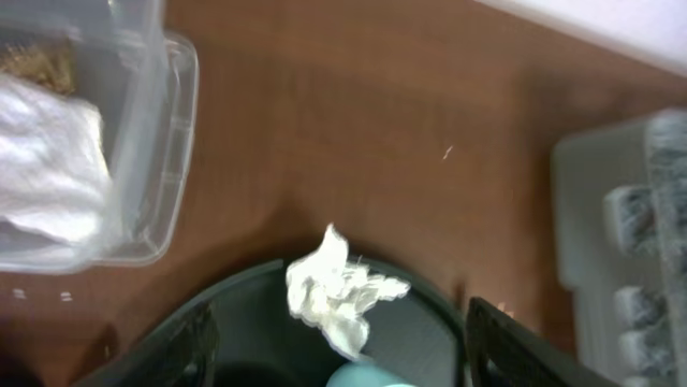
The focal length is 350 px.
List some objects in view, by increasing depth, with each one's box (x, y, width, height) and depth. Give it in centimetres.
crumpled white tissue: [0, 74, 111, 170]; 24.3 cm
clear plastic container: [0, 0, 199, 274]; 29.0 cm
crumpled white tissue: [287, 225, 123, 135]; 29.4 cm
black round tray: [76, 258, 390, 129]; 33.0 cm

